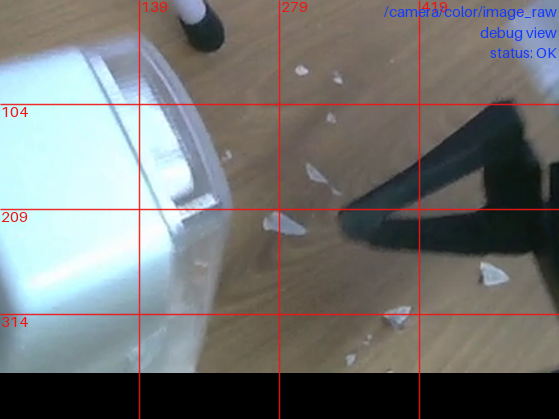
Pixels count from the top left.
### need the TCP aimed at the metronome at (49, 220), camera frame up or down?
Up, in the image.

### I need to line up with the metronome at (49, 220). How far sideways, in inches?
That's 1.3 in to the left.

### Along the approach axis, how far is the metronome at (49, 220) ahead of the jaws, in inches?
Approx. 0.4 in.

